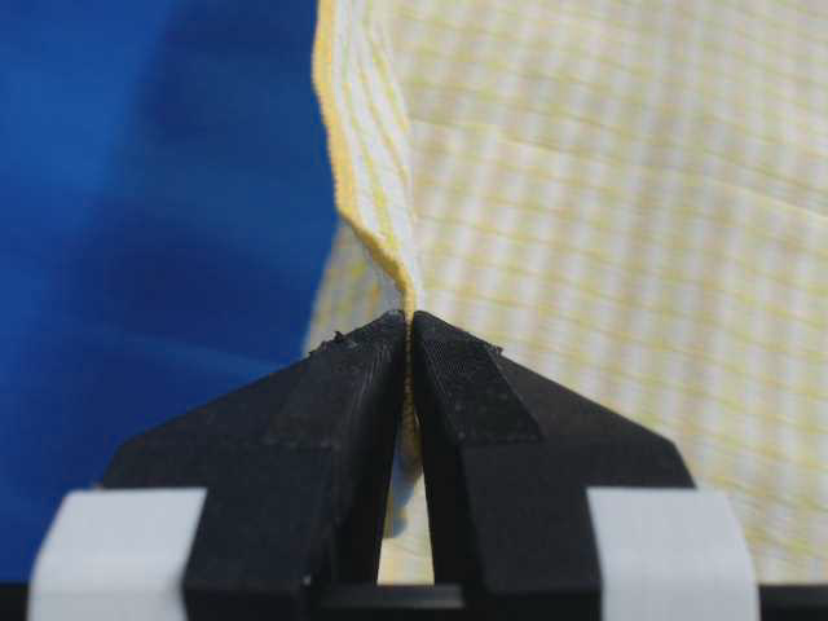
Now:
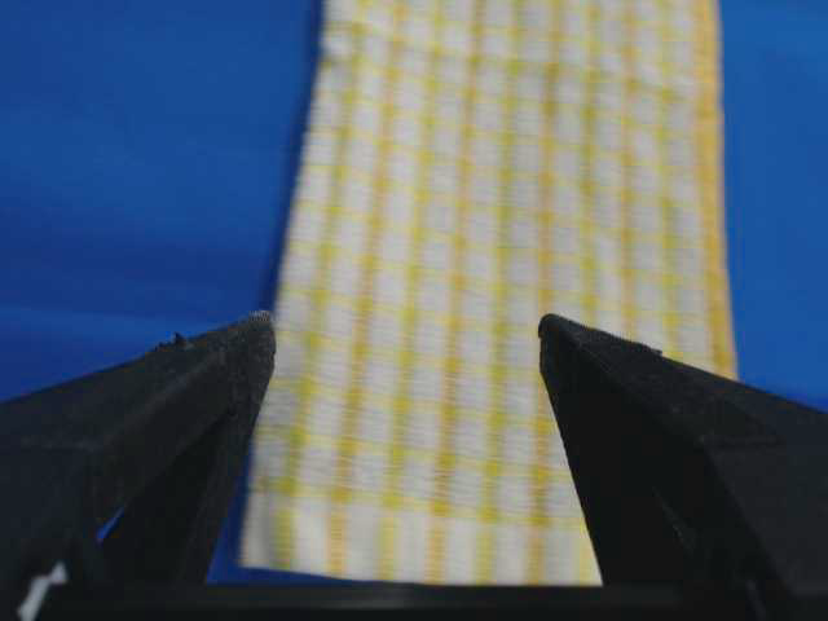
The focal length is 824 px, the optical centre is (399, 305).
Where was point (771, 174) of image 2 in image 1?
out of view
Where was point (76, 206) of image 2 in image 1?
[262, 262]
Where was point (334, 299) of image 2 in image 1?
hidden
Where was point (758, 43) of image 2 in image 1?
out of view
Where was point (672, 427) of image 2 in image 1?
on the gripper
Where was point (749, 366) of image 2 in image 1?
out of view
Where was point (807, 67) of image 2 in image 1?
out of view
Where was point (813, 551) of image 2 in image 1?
on the gripper
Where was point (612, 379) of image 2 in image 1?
on the gripper
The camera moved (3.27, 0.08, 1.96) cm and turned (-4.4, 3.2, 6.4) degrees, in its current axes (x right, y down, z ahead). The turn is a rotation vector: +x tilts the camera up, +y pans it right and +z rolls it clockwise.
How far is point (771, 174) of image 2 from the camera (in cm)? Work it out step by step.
In image 1: out of view, so can't triangulate
Estimated depth ≈ 27.3 cm
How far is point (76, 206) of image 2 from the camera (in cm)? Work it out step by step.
In image 1: (262, 262)
Lens distortion: small
Corrected for the turn = (262, 262) rotated by (4.4, -3.2, -6.4) degrees = (206, 216)
Shift in x = 206 − 76 = 130 px
Pixels from centre = 206 − 399 = -193 px
Depth = (focal length × move right − pixels from centre × move ahead) ÷ shift = (824 × 3.27 − (-193) × 1.96) ÷ 130 = (2694.48 − (-378.28)) ÷ 130 = 3072.76 ÷ 130 = 23.6 cm
